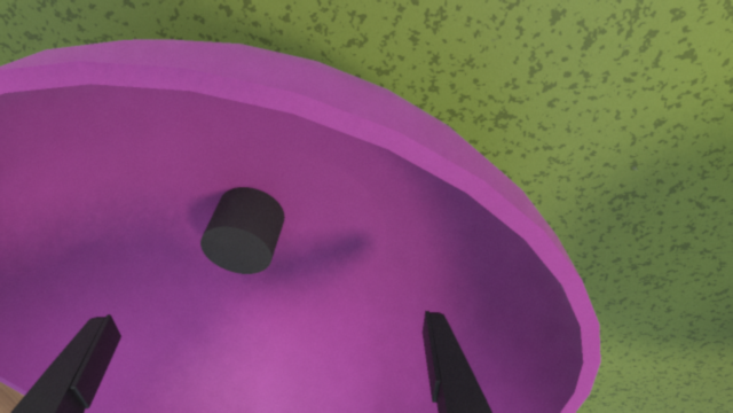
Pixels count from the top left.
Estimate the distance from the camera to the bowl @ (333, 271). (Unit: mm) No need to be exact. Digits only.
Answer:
150
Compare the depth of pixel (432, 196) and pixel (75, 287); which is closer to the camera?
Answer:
pixel (432, 196)
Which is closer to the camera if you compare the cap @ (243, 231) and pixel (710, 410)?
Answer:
cap @ (243, 231)
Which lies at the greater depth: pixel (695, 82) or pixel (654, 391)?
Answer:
pixel (654, 391)
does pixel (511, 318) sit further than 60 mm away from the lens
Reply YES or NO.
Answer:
YES
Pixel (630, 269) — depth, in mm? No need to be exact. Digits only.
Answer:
140
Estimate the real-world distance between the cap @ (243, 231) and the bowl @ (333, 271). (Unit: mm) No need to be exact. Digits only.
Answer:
41
